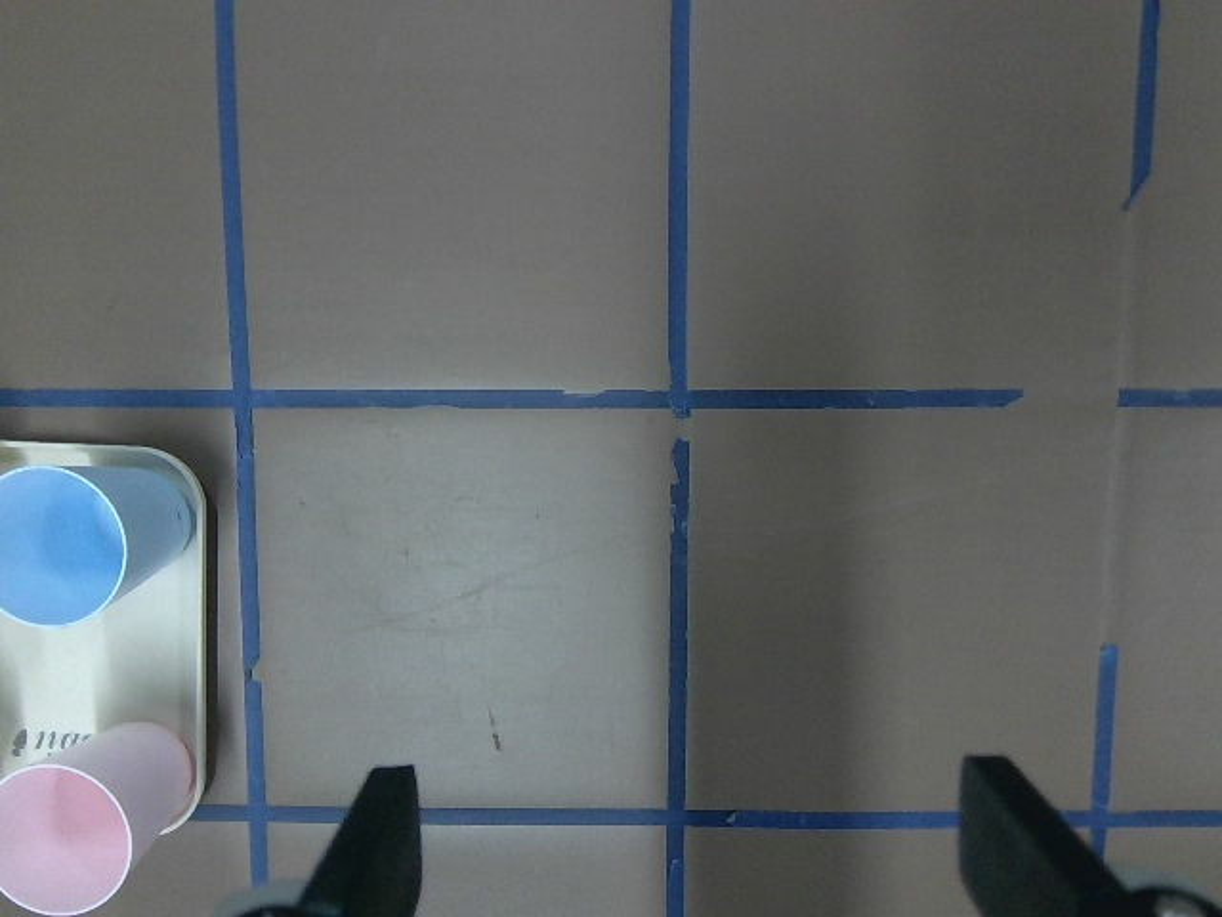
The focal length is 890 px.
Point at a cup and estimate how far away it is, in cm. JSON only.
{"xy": [86, 533], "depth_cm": 46.1}
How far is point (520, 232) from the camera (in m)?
0.478
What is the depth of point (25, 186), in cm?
48.0
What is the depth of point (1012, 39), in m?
0.464
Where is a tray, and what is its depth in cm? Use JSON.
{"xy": [128, 663], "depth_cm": 50.3}
